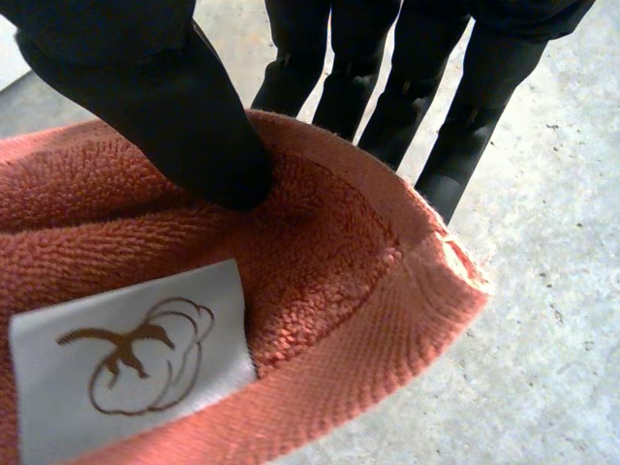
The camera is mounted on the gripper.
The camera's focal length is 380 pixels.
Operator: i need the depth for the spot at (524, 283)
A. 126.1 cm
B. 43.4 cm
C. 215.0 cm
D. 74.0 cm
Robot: D.
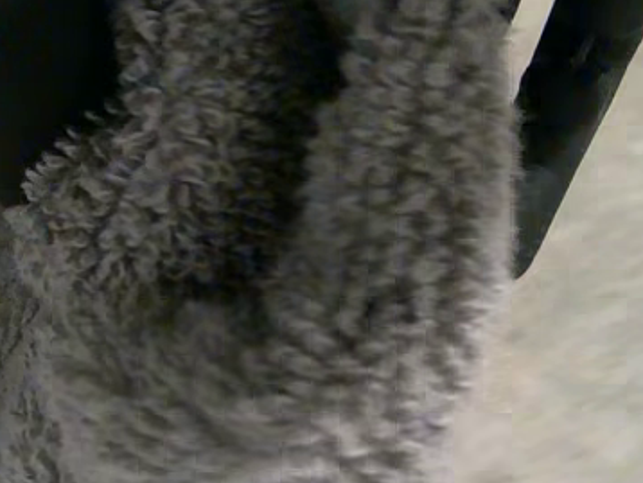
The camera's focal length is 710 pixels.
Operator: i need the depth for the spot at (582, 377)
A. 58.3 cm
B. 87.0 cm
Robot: A.
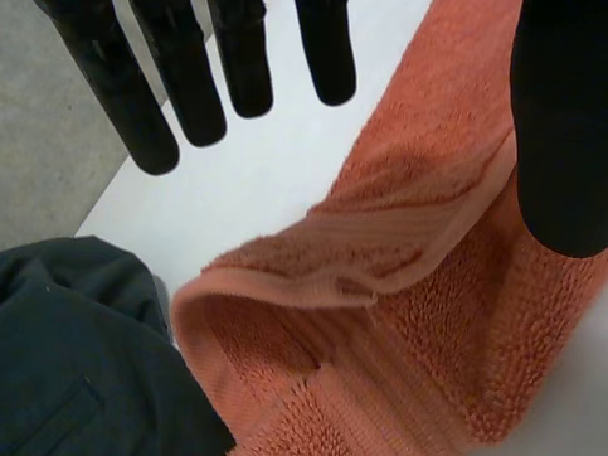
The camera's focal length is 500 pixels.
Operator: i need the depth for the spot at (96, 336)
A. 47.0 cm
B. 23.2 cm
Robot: B.
